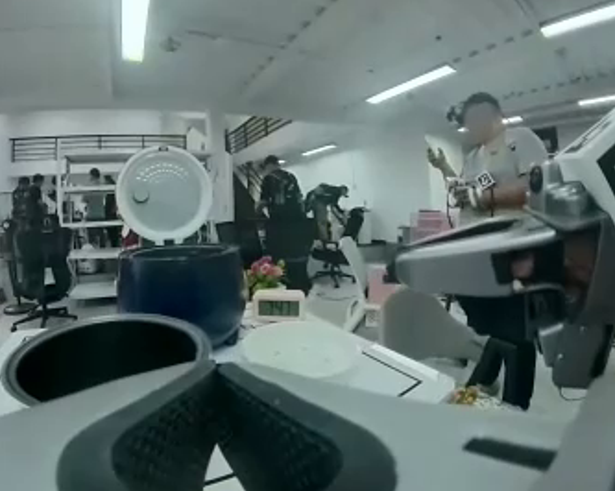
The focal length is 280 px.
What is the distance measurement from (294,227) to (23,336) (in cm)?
204.3

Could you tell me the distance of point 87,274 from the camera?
291.0 centimetres

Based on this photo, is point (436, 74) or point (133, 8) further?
point (436, 74)

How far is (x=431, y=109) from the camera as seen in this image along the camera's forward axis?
4.992 m

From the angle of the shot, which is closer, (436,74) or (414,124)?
(436,74)

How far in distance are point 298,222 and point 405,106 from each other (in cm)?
390.5

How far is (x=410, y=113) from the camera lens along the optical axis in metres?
5.135

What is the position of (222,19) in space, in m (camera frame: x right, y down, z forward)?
(-0.646, -2.112, 2.050)

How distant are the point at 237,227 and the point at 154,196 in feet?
7.510

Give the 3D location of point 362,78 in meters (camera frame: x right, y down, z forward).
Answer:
(0.897, -2.322, 3.711)

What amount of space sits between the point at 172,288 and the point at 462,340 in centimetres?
104.8

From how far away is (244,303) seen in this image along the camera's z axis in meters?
0.616

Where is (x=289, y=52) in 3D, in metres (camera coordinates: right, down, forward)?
(-0.090, -2.193, 2.825)

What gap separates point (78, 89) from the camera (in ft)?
7.852

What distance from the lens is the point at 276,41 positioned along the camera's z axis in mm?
2609

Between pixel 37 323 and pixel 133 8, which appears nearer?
pixel 133 8

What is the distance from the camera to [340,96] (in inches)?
169.90

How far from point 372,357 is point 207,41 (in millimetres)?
3146

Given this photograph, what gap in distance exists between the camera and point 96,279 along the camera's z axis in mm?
2901

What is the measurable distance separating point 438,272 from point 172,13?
9.449 ft

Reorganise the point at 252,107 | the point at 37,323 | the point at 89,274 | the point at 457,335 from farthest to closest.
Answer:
the point at 252,107
the point at 89,274
the point at 37,323
the point at 457,335

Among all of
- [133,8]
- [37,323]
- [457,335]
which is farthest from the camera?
[37,323]

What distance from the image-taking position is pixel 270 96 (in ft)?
13.194
